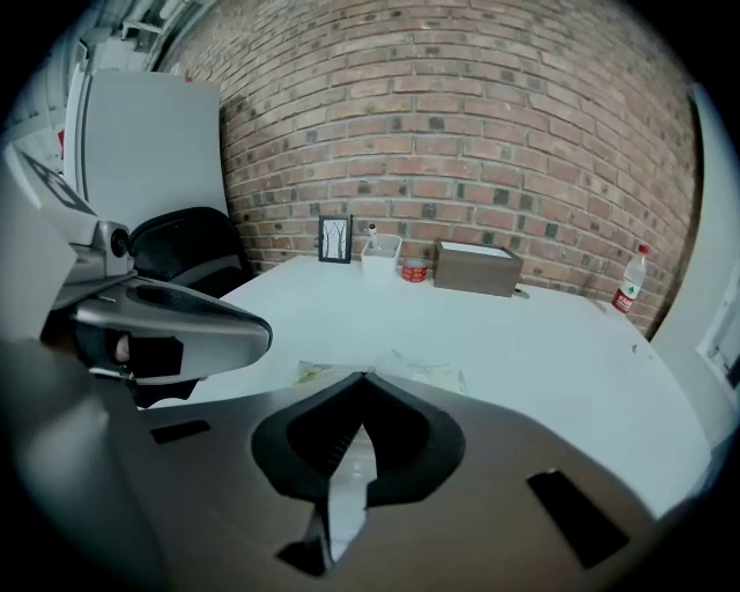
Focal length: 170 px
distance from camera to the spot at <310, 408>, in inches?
That's 2.4 inches.
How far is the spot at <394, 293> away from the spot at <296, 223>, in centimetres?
I get 44.3 centimetres.
